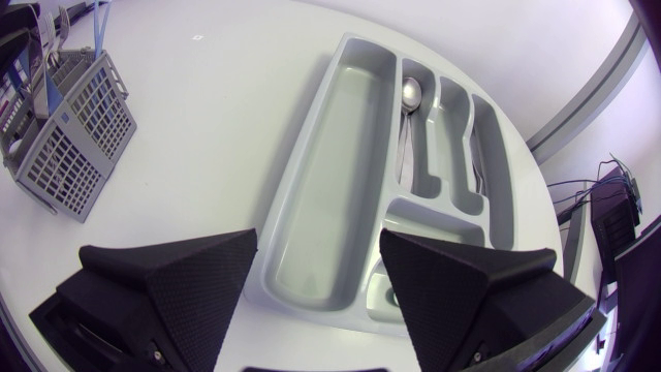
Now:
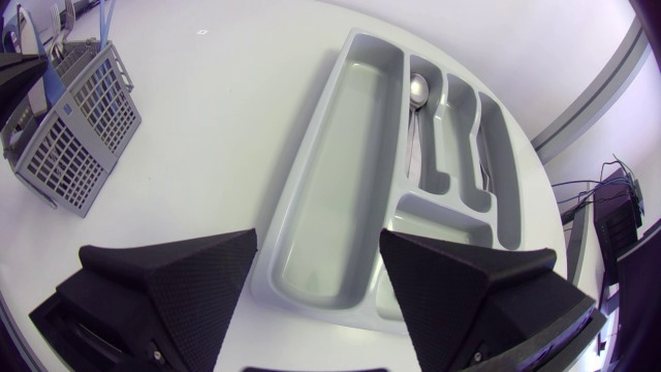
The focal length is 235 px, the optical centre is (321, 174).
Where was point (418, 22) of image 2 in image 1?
[412, 24]
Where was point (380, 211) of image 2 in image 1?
[371, 214]
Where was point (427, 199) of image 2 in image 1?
[417, 203]
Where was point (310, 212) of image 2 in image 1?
[303, 216]
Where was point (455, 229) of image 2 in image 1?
[447, 232]
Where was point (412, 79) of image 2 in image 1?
[405, 82]
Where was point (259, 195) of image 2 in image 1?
[253, 200]
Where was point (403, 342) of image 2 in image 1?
[395, 343]
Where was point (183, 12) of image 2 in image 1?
[178, 17]
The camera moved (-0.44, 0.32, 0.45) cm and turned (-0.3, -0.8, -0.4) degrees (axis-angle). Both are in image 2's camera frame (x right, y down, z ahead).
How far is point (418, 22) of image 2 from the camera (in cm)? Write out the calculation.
Match in image 1: (412, 24)
Lens distortion: too large to triangulate
Depth ≈ 46.3 cm
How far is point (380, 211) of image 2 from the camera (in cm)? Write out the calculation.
Match in image 1: (371, 214)
Lens distortion: small
With the camera's turn undone = (371, 214) rotated by (0.3, 0.8, 0.4) degrees = (374, 213)
Shift in x = 374 − 380 = -6 px, too small to triangulate
Depth ≈ 19.6 cm
